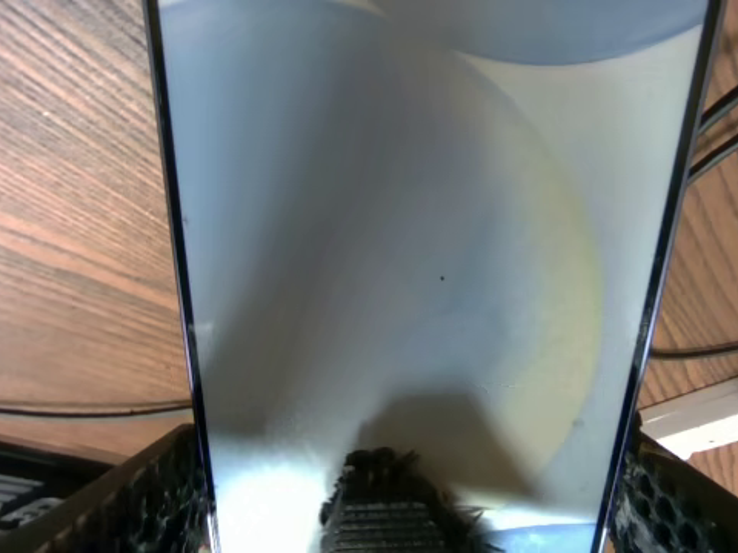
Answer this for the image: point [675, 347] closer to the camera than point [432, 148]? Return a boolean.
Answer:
False
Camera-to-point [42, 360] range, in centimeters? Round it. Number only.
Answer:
26
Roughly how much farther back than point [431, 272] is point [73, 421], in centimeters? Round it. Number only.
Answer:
24
